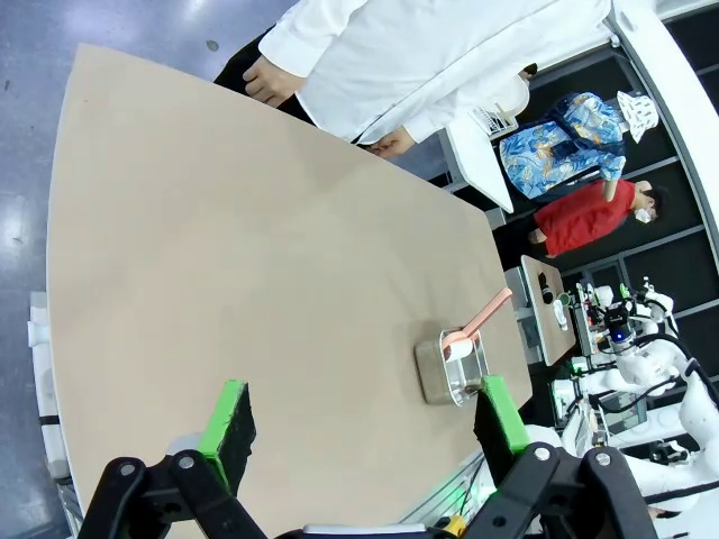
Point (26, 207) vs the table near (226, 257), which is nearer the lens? the table near (226, 257)
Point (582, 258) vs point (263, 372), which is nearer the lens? point (263, 372)
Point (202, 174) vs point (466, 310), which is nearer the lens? point (202, 174)
